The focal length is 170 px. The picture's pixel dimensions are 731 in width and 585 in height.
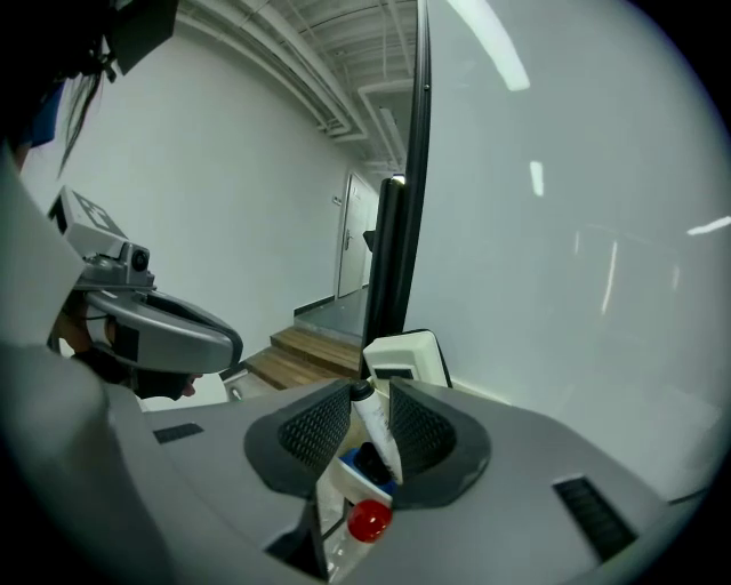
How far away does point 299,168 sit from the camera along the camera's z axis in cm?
148.9

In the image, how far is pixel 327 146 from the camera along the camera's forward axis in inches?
68.45

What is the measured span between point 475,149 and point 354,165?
9.852 feet

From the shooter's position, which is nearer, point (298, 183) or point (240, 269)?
point (240, 269)

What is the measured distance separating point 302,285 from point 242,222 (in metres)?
0.969

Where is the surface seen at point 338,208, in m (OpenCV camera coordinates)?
(-0.394, -1.215, 2.299)

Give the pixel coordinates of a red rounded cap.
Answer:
(371,521)

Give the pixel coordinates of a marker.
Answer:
[374, 424]

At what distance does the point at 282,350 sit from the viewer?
61.12 inches

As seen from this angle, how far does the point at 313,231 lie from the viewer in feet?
6.360

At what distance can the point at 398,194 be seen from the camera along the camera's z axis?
0.144 metres

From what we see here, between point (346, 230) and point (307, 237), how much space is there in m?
0.889

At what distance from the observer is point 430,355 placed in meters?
0.105

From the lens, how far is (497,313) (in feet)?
0.366

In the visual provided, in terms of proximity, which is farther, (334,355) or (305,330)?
(305,330)

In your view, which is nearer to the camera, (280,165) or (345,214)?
(280,165)

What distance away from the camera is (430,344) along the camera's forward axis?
0.107 m

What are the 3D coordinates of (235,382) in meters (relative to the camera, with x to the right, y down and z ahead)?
(-1.101, 0.751, 1.155)

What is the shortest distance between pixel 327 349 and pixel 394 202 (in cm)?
156.8
